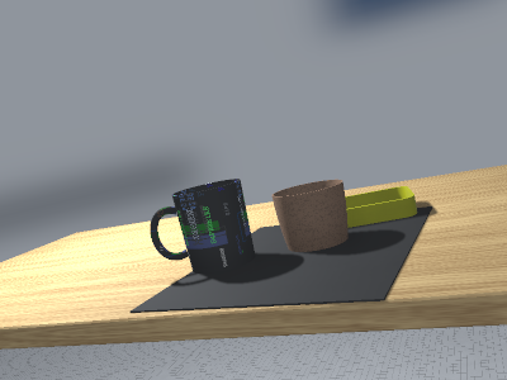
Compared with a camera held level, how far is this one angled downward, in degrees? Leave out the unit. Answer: 7
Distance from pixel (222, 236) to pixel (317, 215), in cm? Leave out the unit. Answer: 11.7
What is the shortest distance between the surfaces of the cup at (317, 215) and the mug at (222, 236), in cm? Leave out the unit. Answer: 3.5
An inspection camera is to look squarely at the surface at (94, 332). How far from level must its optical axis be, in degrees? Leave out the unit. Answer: 0
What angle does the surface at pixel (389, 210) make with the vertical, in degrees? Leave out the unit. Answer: 0
